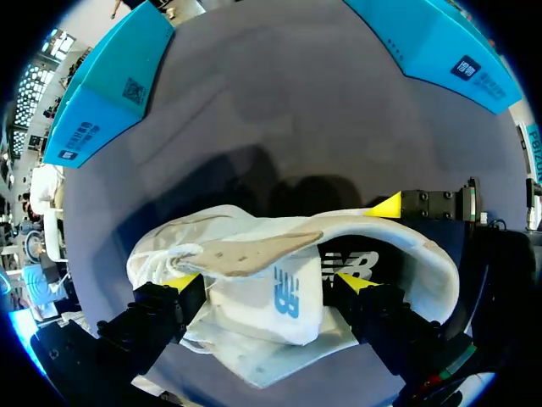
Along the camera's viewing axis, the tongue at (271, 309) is 8.6 cm out.
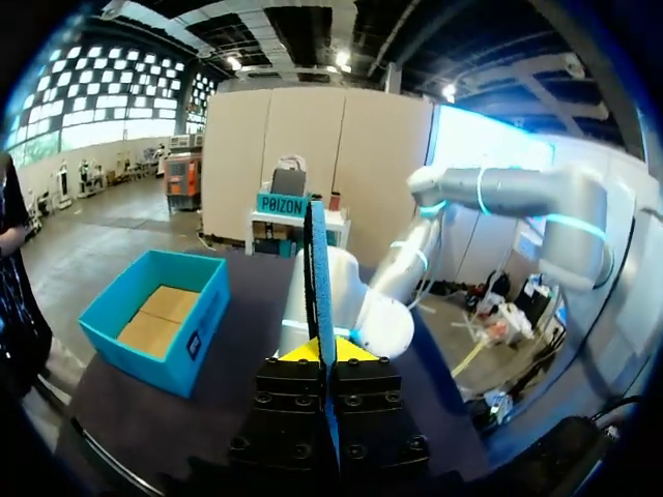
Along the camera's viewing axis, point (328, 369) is 9.1 cm out.
